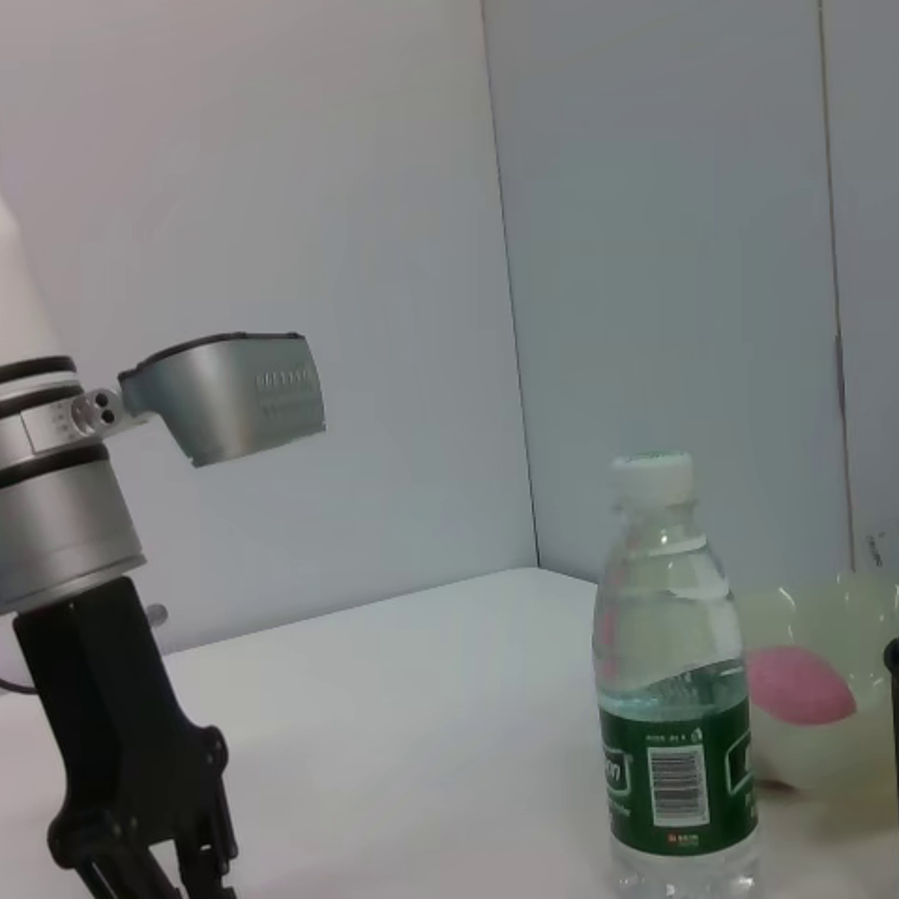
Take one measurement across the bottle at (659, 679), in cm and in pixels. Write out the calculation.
True span ≈ 5.7 cm
Endpoints: (596, 685), (743, 672)
Span in the image = √((743 - 596)² + (685 - 672)²) = 148 px
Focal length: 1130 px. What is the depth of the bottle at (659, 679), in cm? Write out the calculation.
Depth = focal length · true span / span in the image = 1130 · 5.7 / 148 = 43.5 cm
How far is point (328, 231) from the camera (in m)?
0.901
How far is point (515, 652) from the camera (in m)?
0.786
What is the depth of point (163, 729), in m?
0.421
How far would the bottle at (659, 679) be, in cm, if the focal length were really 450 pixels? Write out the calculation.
Depth = focal length · true span / span in the image = 450 · 5.7 / 148 = 17.3 cm
